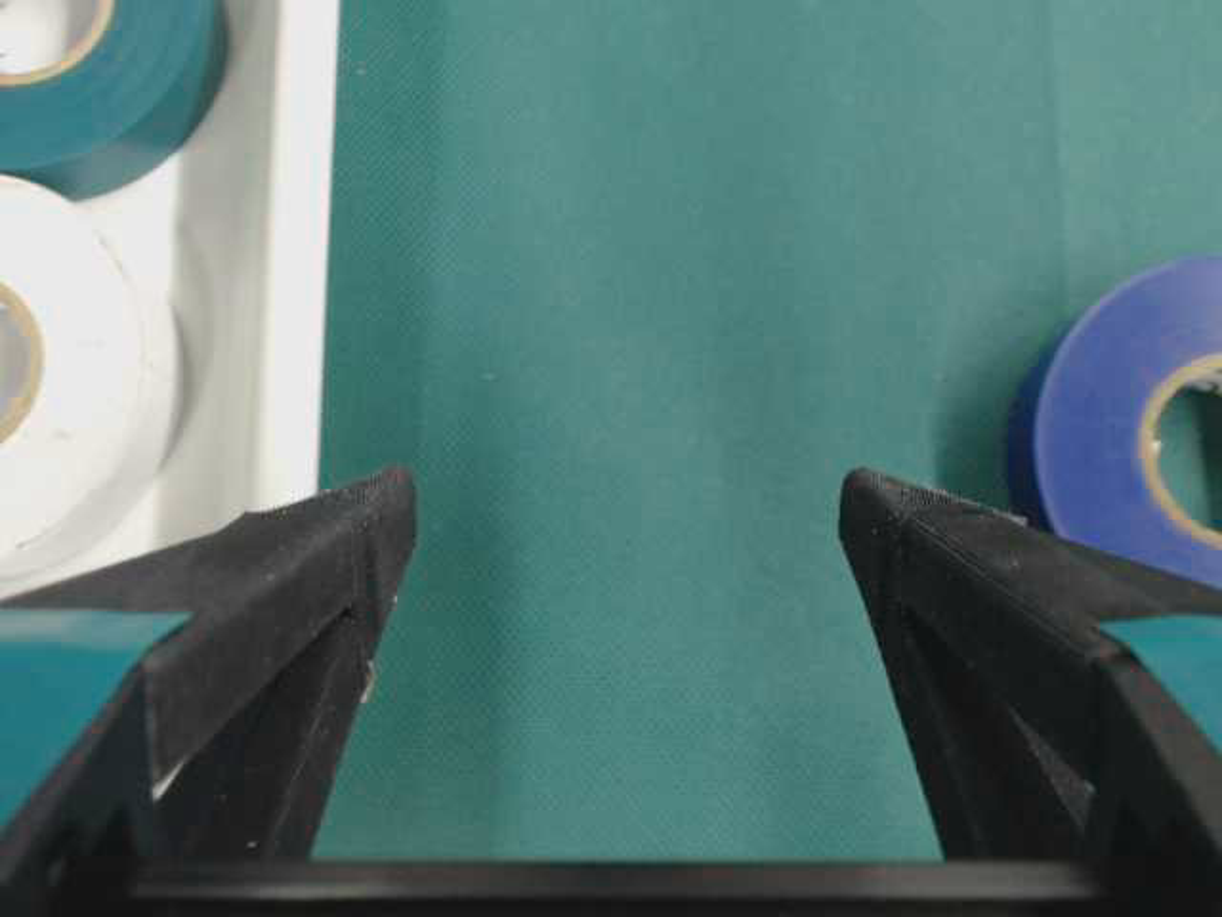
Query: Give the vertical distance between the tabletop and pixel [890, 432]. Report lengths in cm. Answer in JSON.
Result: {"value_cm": 0.0}
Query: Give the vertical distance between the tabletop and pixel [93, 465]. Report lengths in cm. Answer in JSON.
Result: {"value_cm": 1.8}
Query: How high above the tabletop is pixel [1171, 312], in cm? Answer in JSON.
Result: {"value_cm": 1.8}
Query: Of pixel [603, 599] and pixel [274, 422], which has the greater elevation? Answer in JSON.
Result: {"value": "pixel [274, 422]"}
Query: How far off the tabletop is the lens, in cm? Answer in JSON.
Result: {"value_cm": 23.6}
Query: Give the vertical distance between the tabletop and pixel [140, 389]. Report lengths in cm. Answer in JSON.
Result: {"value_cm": 1.7}
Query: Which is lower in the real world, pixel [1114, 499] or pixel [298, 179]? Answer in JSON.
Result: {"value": "pixel [1114, 499]"}
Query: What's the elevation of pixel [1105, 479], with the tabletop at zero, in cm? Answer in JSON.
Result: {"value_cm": 1.8}
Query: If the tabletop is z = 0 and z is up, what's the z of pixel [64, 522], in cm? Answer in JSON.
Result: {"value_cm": 1.5}
